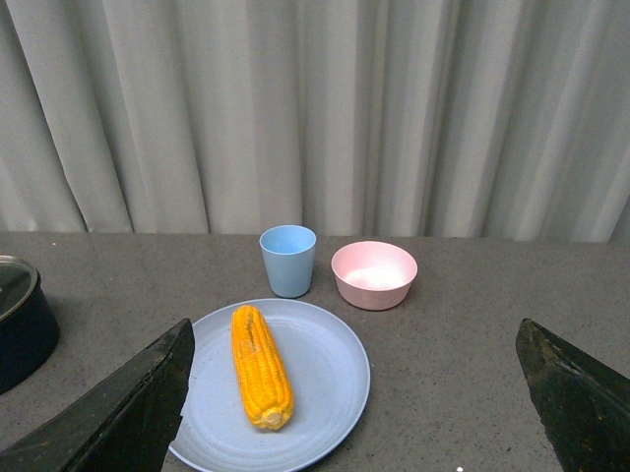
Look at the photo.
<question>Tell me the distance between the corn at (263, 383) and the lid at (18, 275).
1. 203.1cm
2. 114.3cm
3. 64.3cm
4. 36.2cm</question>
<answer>4</answer>
